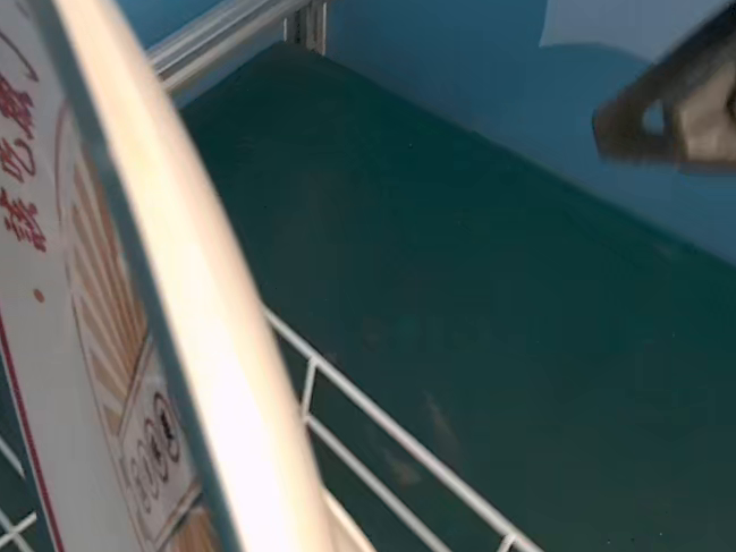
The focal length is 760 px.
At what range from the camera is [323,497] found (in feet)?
0.225

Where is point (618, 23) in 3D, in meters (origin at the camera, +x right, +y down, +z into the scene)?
(0.217, -0.199, 0.674)

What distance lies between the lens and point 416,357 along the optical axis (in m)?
0.575

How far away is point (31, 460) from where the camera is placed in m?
0.192

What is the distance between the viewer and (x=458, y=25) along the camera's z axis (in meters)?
0.759

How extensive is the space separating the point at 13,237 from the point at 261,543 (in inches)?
4.38

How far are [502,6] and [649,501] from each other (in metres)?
0.434

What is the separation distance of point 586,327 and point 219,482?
578mm

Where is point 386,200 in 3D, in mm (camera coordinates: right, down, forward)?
(16, -58, 680)

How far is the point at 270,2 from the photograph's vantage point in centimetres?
70.5

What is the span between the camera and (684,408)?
57.0cm

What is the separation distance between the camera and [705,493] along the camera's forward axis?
52.5cm

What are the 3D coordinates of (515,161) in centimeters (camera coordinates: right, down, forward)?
(13.9, -9.6, 72.8)

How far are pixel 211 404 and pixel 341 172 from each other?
2.086 feet

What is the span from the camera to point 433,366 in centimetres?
57.3

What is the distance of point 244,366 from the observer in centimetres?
6.7
